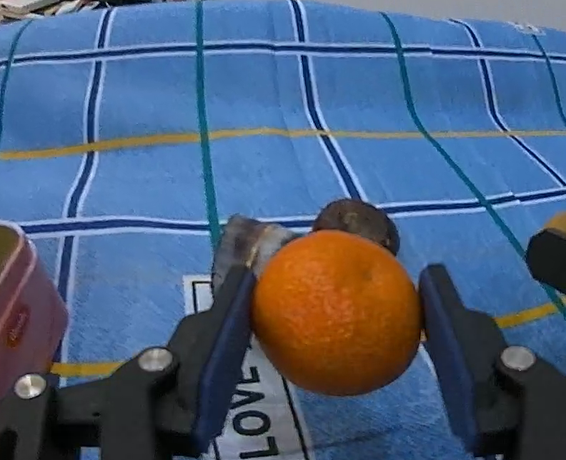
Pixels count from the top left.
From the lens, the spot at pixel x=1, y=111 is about 10.4 inches away.
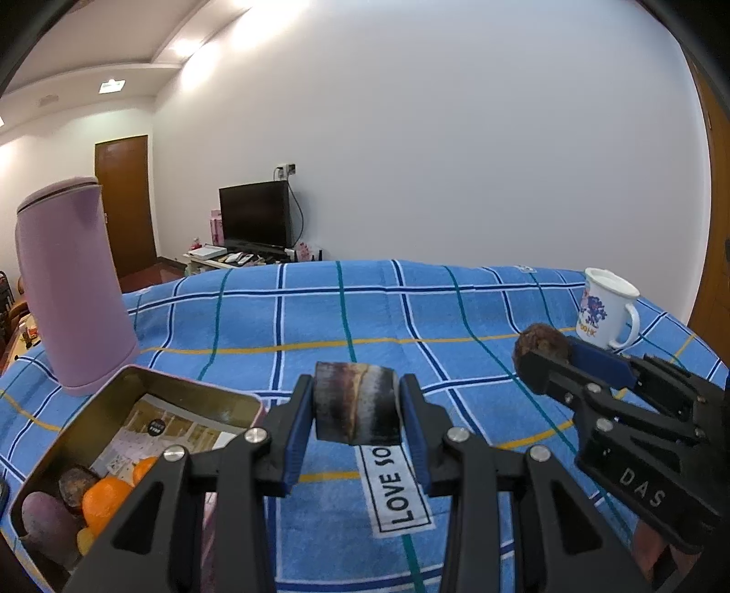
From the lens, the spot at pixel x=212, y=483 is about 2.5 inches away.
